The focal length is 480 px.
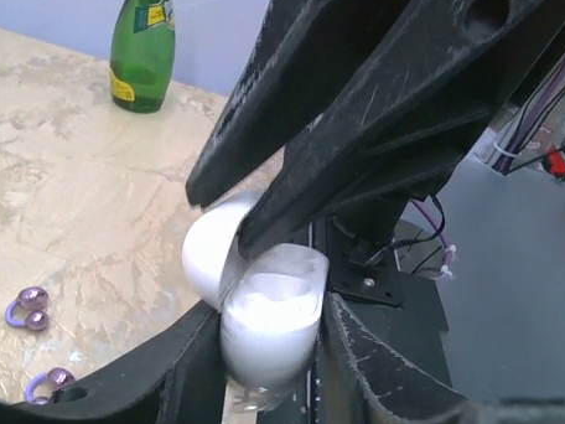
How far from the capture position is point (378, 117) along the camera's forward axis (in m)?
0.107

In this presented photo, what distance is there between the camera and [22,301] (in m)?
0.319

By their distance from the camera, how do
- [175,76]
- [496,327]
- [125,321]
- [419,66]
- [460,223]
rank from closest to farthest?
[419,66]
[125,321]
[496,327]
[460,223]
[175,76]

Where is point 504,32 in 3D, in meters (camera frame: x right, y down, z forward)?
(0.042, -0.034, 0.091)

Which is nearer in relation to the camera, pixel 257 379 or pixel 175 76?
pixel 257 379

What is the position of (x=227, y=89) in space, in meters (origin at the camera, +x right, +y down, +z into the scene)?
(-0.080, -0.177, 0.710)

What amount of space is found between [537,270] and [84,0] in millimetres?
661

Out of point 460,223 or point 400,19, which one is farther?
point 460,223

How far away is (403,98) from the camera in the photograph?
0.339 ft

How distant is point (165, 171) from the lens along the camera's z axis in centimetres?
49.8

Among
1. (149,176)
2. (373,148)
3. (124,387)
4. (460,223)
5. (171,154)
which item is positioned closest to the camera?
(124,387)

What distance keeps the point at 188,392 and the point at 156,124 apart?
513 mm

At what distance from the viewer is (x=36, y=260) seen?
14.26 inches

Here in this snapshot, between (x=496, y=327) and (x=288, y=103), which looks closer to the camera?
(x=288, y=103)

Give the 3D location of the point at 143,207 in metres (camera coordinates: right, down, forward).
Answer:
(-0.127, -0.004, 0.444)

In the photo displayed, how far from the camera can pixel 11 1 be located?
0.655 meters

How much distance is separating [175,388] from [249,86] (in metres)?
0.073

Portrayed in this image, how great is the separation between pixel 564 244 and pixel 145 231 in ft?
1.696

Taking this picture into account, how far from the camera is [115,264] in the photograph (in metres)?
0.382

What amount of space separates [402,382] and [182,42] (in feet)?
2.207

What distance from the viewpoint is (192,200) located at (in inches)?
5.14

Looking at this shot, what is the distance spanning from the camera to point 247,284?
0.401ft

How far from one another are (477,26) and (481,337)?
38.9 centimetres
